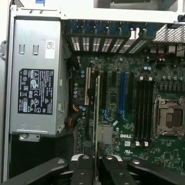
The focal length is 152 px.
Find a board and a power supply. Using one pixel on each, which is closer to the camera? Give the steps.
Board: pixel (146, 154), depth ~ 35.8 cm
Power supply: pixel (35, 77), depth ~ 21.6 cm
Compare the depths: 21.6 < 35.8
Answer: power supply
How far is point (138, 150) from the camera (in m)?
0.359
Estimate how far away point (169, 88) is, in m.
0.349
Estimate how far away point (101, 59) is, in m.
0.360
